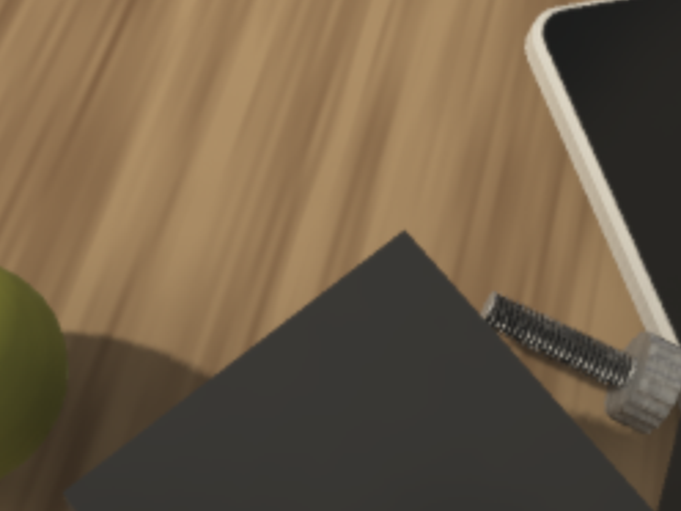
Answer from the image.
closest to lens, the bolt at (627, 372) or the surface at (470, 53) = bolt at (627, 372)
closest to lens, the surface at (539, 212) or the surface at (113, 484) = surface at (113, 484)
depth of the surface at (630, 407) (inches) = 8.1
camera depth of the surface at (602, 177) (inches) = 9.1
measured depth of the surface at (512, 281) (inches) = 8.9
